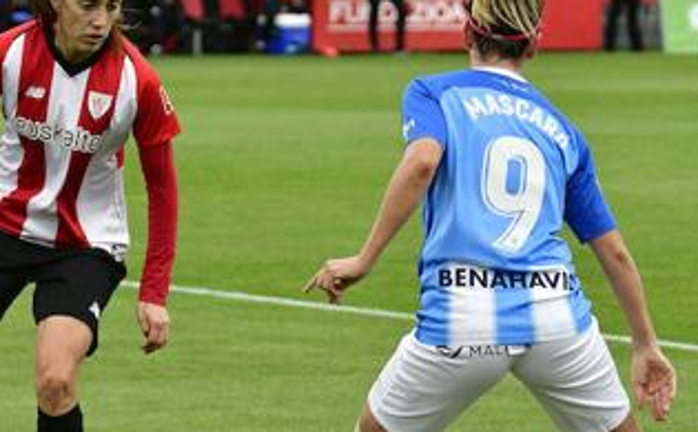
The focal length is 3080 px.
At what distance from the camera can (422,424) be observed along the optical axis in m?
7.63

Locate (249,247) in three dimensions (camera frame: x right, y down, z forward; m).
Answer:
(-0.63, 0.19, 19.36)

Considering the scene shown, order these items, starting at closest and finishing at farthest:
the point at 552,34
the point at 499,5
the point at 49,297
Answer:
1. the point at 499,5
2. the point at 49,297
3. the point at 552,34

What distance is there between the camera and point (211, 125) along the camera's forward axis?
3117 cm

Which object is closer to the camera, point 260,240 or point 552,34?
point 260,240

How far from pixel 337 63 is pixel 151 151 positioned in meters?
37.9

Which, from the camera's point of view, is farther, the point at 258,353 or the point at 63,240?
the point at 258,353

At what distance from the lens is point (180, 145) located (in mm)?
28266

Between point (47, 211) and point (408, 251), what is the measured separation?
9.99 m

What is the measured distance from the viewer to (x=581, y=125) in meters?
30.2

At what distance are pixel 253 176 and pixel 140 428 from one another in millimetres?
12777

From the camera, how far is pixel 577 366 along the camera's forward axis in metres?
7.61

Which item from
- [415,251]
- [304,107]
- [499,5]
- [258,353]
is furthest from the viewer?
[304,107]

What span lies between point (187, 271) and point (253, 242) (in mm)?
1646

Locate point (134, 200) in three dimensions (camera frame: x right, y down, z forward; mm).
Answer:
(-1627, -117, 23380)

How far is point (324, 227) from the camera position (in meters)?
20.5

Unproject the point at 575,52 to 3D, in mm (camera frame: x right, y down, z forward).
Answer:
(3785, -2747, 51534)

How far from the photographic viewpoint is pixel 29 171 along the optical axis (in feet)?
30.2

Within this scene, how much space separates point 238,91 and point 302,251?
18.9 m

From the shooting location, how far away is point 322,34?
168 feet

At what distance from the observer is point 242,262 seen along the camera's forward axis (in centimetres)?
1846

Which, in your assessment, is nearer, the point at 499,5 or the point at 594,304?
the point at 499,5

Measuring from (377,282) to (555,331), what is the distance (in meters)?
9.80
